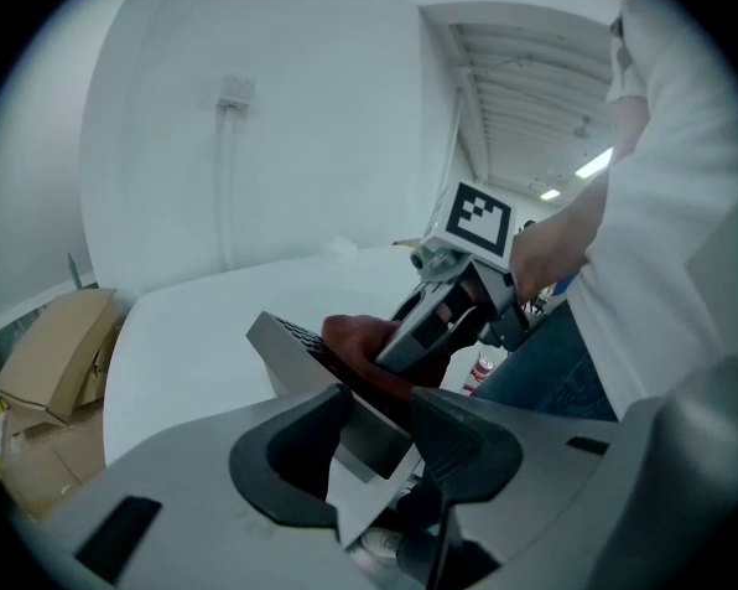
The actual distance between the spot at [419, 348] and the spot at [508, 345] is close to 9.6cm.
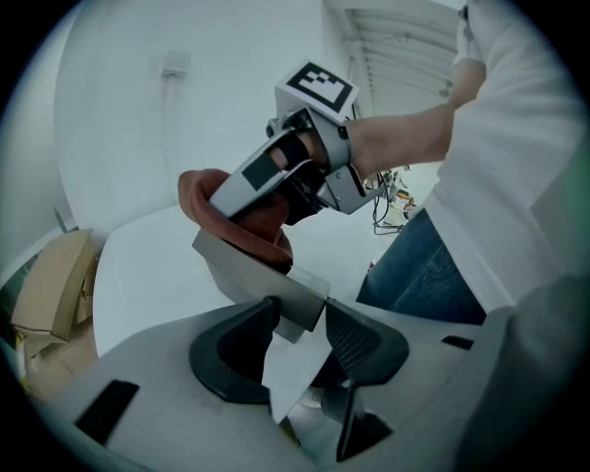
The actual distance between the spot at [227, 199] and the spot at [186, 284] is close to 20.0cm.
